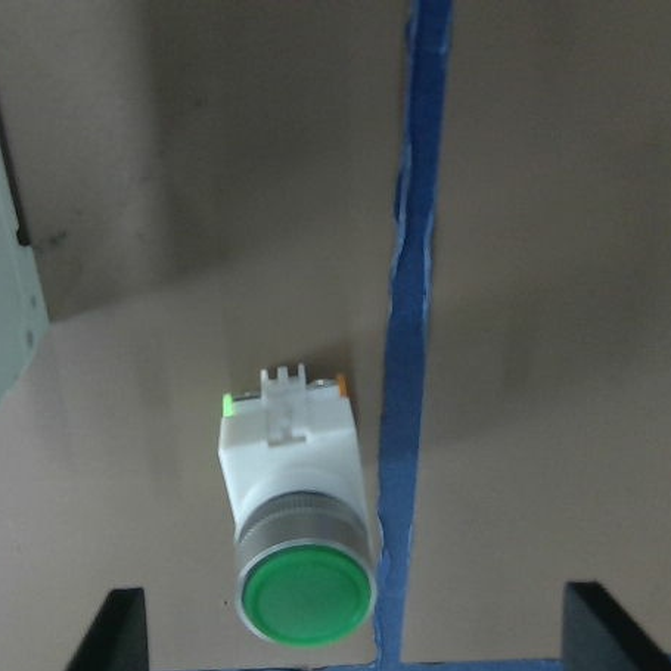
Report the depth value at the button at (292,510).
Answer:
13.1 centimetres
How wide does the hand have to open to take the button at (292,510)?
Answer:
2.8 centimetres
